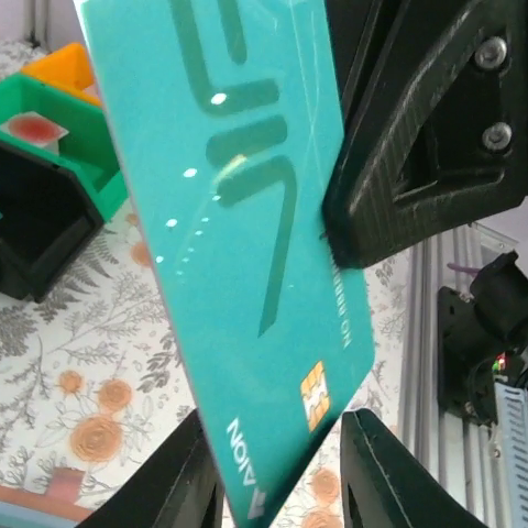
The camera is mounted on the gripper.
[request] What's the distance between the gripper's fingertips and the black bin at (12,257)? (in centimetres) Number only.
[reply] 37.6
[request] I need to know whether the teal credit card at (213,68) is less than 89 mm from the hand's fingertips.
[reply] Yes
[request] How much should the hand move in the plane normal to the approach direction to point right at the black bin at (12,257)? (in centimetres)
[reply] left: 22.6; down: 9.2
